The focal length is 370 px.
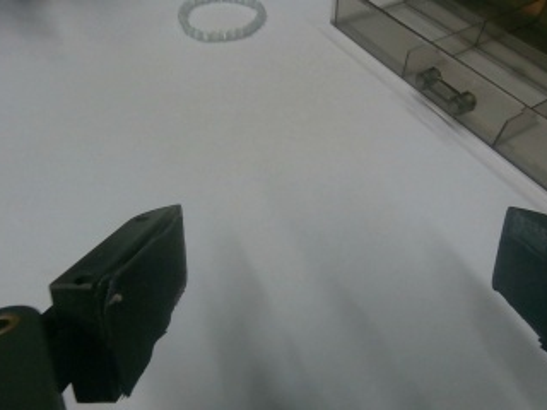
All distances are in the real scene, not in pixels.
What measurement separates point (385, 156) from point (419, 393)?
0.360ft

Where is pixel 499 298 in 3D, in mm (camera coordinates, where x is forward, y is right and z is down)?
(137, 88, 36)

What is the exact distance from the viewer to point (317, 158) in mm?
186

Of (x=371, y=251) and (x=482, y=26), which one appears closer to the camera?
(x=371, y=251)

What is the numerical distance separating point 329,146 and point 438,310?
0.095 metres

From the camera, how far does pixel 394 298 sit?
0.459ft

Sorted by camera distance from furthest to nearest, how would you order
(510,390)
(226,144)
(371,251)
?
(226,144)
(371,251)
(510,390)

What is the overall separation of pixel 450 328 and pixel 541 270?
0.072 m

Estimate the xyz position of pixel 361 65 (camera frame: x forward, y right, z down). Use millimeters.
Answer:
(234, 57, -89)

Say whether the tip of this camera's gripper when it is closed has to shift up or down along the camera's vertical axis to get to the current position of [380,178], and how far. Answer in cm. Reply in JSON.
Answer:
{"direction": "up", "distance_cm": 1.9}

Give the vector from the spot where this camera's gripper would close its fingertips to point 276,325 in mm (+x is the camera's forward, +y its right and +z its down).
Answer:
(25, -16, 38)

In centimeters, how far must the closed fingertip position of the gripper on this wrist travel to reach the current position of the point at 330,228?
5.0

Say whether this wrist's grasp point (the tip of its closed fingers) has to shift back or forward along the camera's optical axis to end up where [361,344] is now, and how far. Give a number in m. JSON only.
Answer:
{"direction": "forward", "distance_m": 0.019}

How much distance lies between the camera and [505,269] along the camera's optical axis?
7.8 centimetres

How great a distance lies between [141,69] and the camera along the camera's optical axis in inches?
9.31

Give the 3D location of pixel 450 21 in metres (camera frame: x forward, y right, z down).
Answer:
(0.263, 0.131, -0.136)

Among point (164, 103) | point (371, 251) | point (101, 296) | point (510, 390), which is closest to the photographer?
point (101, 296)

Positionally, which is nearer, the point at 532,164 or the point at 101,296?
the point at 101,296

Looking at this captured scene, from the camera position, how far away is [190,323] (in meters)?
0.139

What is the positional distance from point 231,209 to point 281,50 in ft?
0.432

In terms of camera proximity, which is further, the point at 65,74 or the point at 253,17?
the point at 253,17

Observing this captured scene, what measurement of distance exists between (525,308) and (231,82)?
0.640 ft

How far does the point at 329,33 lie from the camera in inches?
10.17

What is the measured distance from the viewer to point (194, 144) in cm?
19.5

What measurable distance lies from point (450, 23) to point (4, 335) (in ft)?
1.006

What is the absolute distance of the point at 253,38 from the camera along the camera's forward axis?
256mm

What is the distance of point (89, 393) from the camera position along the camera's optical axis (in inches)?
2.59
